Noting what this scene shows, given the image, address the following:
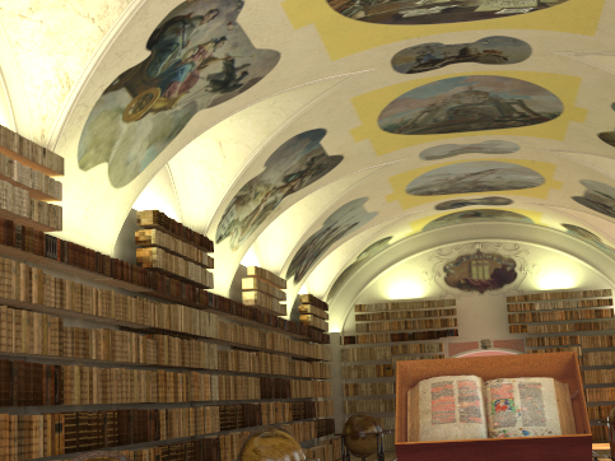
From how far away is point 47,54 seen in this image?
13699mm

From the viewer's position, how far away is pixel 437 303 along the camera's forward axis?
3768 centimetres

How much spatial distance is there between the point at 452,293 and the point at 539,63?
1929 cm

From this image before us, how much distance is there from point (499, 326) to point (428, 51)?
20.4 metres

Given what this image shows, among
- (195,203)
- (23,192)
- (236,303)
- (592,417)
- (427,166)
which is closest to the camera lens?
(23,192)

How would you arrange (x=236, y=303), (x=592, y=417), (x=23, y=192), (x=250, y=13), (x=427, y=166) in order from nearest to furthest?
1. (x=23, y=192)
2. (x=250, y=13)
3. (x=236, y=303)
4. (x=427, y=166)
5. (x=592, y=417)

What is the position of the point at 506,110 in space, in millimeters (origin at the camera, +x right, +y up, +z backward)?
(4135, 2507, -23412)

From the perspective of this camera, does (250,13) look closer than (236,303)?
Yes

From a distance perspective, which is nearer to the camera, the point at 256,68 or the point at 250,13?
the point at 250,13

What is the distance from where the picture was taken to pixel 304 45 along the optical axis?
681 inches

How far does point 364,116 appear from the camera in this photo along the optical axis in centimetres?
2240

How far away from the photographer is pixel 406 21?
687 inches

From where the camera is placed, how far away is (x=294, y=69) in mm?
18157

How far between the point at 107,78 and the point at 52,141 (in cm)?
106

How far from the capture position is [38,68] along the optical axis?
13813 millimetres

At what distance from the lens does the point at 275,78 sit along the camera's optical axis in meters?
18.1

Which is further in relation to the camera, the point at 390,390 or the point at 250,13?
the point at 390,390

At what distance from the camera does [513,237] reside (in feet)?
126

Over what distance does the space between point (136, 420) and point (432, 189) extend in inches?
679

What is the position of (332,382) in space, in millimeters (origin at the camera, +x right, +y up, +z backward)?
(866, -5155, -38711)

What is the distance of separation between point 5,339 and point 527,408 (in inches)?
252

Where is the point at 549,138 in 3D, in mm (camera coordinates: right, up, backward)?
(5469, 2091, -25460)

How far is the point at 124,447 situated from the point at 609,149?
13.0 m
